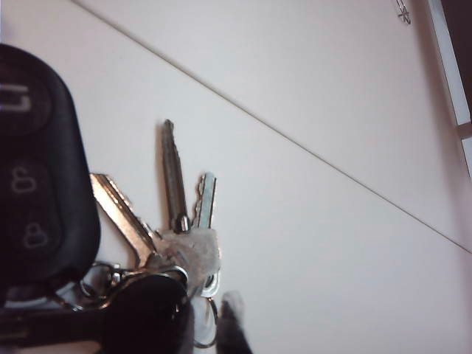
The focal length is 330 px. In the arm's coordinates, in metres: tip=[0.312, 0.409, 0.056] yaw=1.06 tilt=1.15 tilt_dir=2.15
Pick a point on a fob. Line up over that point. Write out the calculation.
Fob: pixel (61, 246)
Going straight down, the gripper lands at: (183, 306)
Offset right in the image ~ -0.036 m
Offset up in the image ~ 0.014 m
Image right, in the arm's axes = (cos(yaw), sin(yaw)) = (cos(1.06), sin(1.06)) = (0.489, 0.872)
Image up, in the arm's axes = (-sin(yaw), cos(yaw)) = (-0.872, 0.489)
Move = offset right * image right + offset up * image up = -0.036 * (0.489, 0.872) + 0.014 * (-0.872, 0.489) = (-0.030, -0.025) m
New position = tip + move = (0.312, 0.409) + (-0.030, -0.025) = (0.282, 0.384) m
Distance to move = sqrt((-0.030)**2 + (-0.025)**2) = 0.039 m
Lined up before the move (within 0.02 m)? 0.039 >= 0.02, so no
